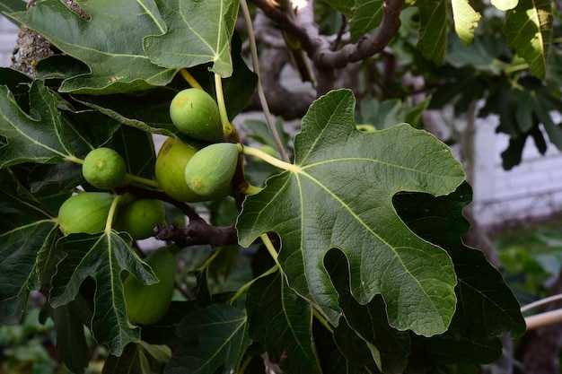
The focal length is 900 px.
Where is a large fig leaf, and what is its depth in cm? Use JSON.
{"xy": [359, 215], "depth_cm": 61.0}
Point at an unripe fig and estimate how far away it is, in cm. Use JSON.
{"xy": [153, 293], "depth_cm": 68.6}
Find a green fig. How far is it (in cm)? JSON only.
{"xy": [84, 213], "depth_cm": 64.6}
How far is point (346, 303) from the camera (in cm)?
65.7
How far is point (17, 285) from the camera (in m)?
0.67
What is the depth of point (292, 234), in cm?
62.0
